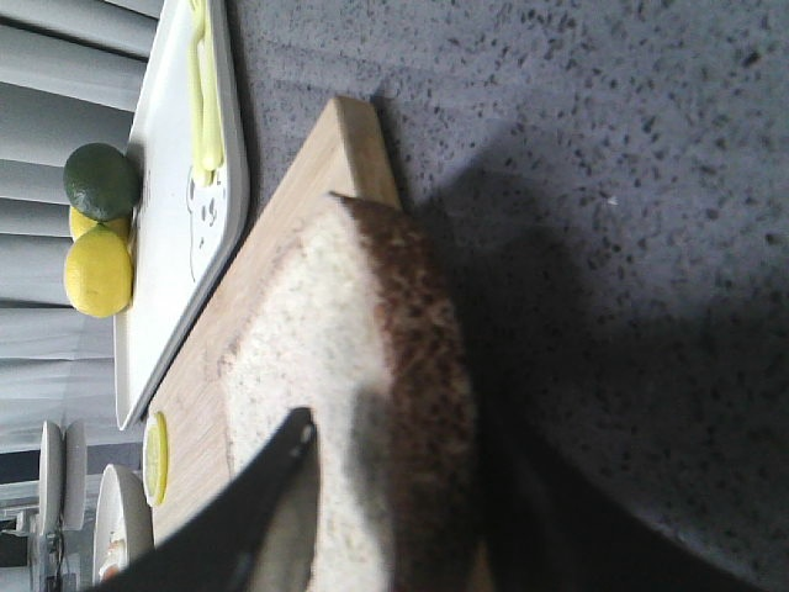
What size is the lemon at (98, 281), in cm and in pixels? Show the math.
Physical size ≈ 8.9 cm
Endpoints: (98, 225), (98, 317)
Size in the image = 317 − 225 = 92 px
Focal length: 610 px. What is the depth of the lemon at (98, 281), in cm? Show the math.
Depth = focal length × physical size / size in the image = 610 × 8.9 / 92 = 59.0 cm
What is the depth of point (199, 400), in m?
0.326
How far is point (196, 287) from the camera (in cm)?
35.8
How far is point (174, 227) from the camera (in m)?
0.460
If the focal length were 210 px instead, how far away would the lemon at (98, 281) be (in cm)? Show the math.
Depth = focal length × physical size / size in the image = 210 × 8.9 / 92 = 20.3 cm
